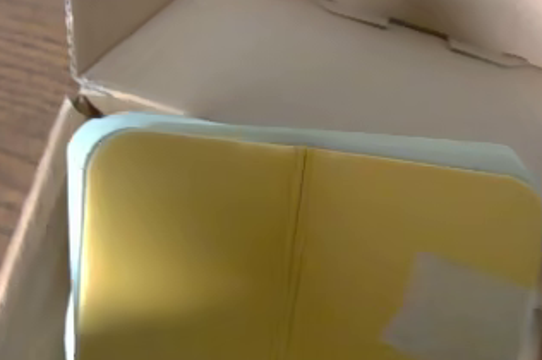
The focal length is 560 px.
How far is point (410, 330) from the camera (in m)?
0.09
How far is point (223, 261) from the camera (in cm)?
8.6
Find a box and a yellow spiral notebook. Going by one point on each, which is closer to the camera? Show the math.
Box: at (345, 26), depth ≈ 23.1 cm
Yellow spiral notebook: at (306, 263), depth ≈ 8.7 cm
Compare the depths: 8.7 < 23.1
Closer: yellow spiral notebook
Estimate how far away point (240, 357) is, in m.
0.09
